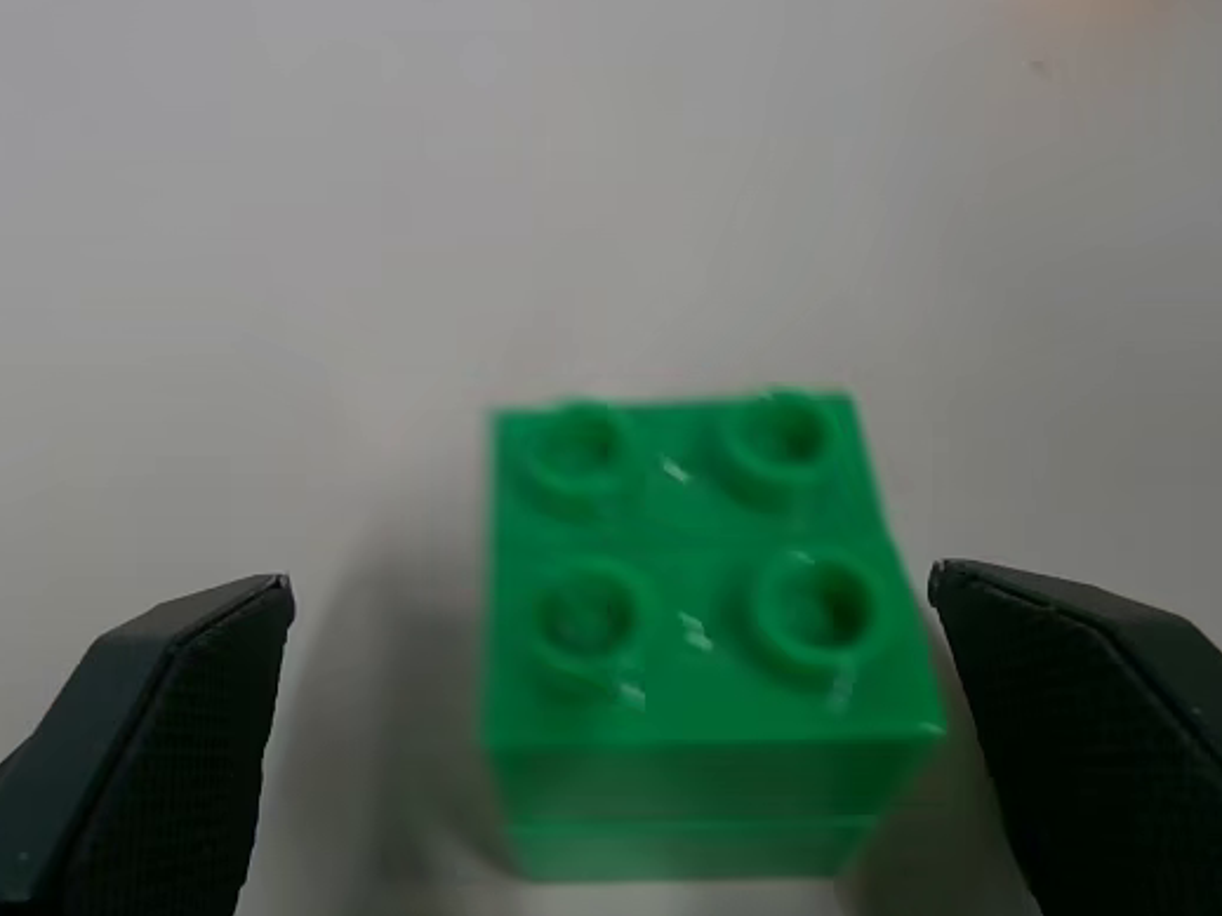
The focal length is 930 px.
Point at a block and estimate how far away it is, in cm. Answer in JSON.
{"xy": [707, 655], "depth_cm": 7.2}
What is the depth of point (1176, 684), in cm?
6.6
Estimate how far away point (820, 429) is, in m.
0.080
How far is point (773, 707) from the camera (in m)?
0.070
